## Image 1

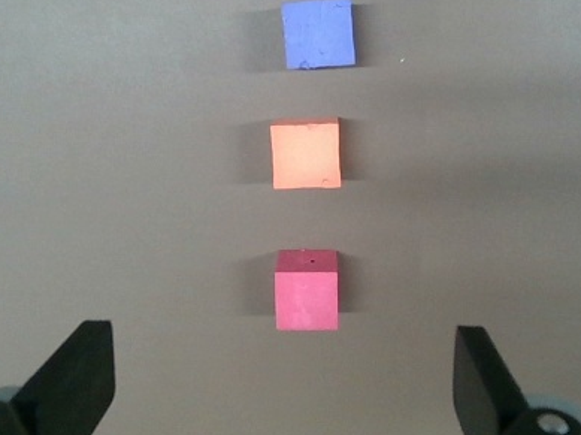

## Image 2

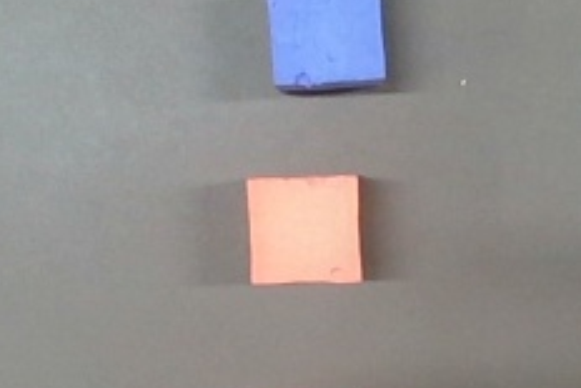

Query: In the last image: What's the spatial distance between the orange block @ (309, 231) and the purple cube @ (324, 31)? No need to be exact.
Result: ~11 centimetres
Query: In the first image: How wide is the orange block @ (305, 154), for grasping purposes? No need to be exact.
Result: ~6 centimetres
